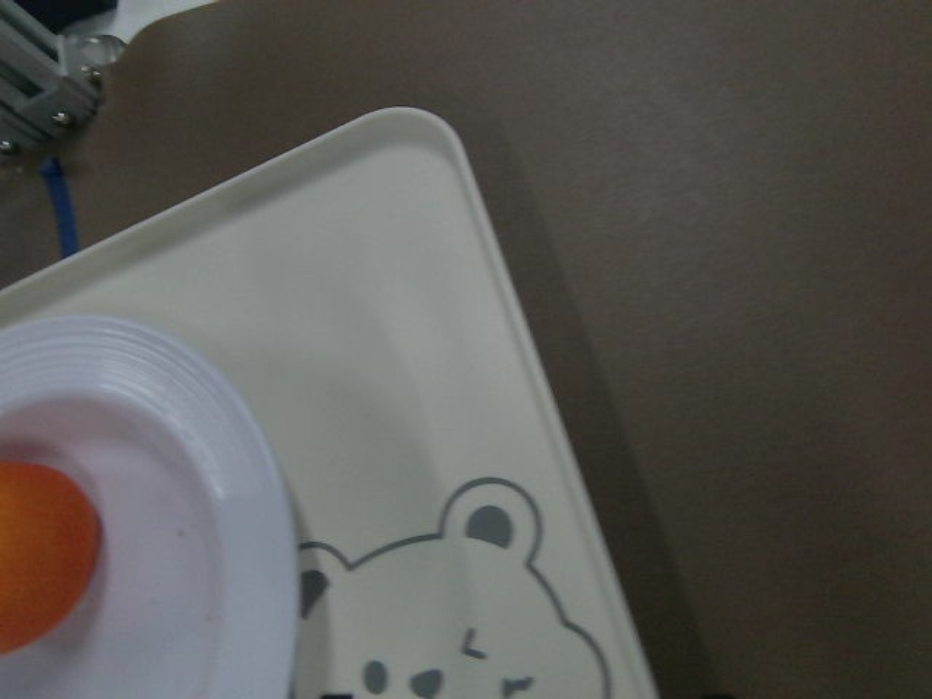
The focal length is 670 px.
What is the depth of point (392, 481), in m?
0.25
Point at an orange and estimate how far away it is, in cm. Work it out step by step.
Position in the image: (35, 567)
Edge pixels: (50, 469), (50, 629)
Size in the image = 629 - 469 = 160 px
Actual size ≈ 6.1 cm
Distance from the camera = focal length · actual size / size in the image = 670 · 6.1 / 160 = 25.5 cm
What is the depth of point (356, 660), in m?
0.23
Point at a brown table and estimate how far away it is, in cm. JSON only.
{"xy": [728, 291], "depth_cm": 22.9}
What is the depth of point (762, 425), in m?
0.21
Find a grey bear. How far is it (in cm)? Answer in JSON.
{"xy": [466, 610], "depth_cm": 22.7}
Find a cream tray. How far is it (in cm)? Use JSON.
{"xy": [363, 291], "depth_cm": 27.2}
